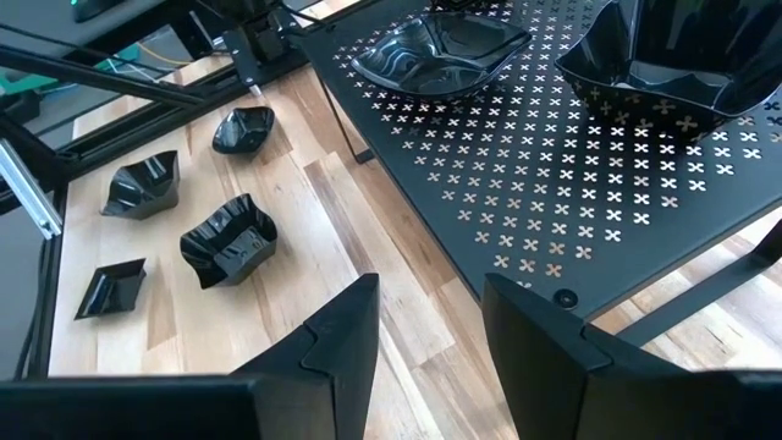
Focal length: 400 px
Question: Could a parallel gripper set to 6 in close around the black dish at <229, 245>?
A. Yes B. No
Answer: A. Yes

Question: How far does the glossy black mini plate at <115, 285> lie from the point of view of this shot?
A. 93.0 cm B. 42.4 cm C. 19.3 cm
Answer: B. 42.4 cm

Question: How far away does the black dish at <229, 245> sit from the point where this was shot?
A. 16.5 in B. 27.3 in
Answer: A. 16.5 in

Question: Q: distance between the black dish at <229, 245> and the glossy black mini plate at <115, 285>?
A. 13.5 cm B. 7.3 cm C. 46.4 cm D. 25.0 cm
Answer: A. 13.5 cm

